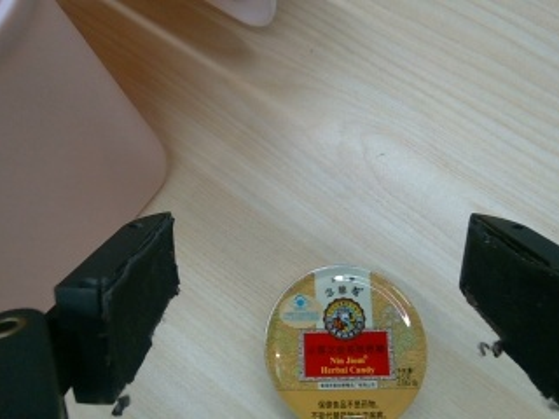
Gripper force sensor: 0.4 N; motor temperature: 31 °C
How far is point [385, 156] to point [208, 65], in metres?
Roughly 0.117 m.

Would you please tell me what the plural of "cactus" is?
Cacti or cactuses.

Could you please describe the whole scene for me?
The camera looks down at a light wood-grain surface with a round, gold-coloured candy tin near the bottom. Black gripper fingers reach in from the left and right edges. A smooth, pale pink object fills the upper left, and part of another pale item shows at the top.

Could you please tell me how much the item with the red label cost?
Sorry, the photo can't show its price.

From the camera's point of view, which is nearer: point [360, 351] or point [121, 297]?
The nearer one is point [121, 297].

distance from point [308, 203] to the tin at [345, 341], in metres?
Approximately 0.074 m.

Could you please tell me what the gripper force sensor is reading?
The gripper force sensor is reading 0.4 N.

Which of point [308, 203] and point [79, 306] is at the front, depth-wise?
Going with point [79, 306].

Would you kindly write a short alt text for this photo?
A round tin of Nin Jiom Herbal Candy sits on a pale wooden surface between two dark gripper fingers.

